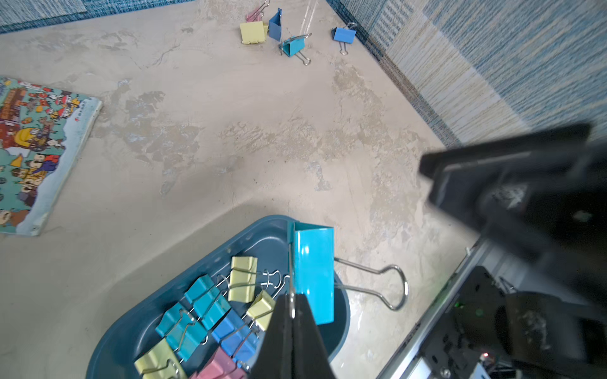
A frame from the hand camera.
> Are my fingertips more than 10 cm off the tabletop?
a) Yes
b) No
a)
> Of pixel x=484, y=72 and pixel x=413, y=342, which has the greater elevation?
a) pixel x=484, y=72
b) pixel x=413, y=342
a)
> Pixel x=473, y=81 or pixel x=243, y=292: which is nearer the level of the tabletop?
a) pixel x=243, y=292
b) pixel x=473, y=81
a)
